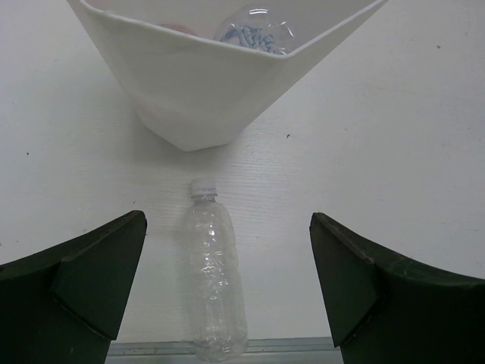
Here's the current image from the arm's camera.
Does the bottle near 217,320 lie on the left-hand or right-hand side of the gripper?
Left

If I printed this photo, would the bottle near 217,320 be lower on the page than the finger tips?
Yes

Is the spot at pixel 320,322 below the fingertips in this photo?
Yes

